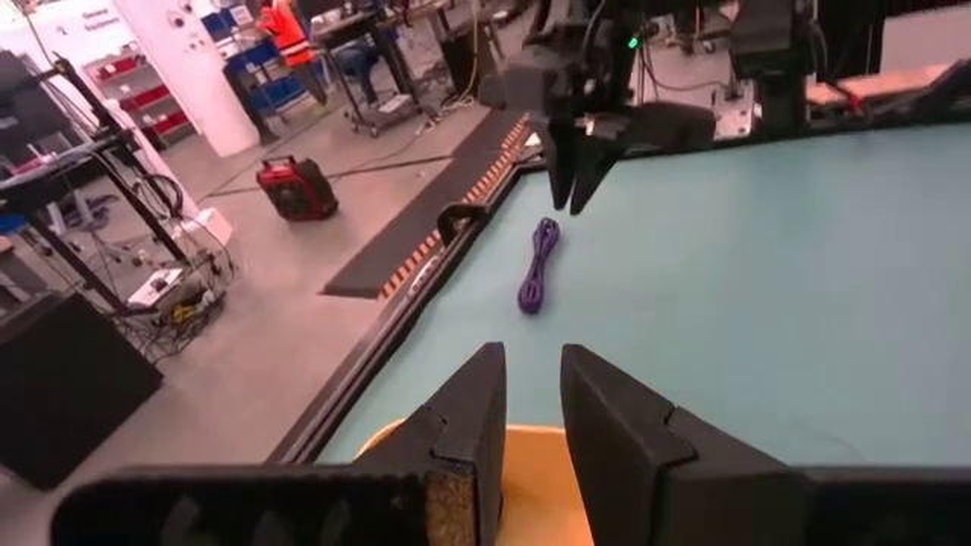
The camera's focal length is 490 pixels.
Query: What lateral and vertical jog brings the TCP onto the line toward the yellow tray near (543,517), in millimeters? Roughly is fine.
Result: right: 26, then down: 212
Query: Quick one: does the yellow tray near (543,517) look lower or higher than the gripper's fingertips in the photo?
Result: lower
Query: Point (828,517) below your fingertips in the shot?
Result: yes
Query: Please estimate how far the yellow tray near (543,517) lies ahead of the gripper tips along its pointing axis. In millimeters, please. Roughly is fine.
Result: 161
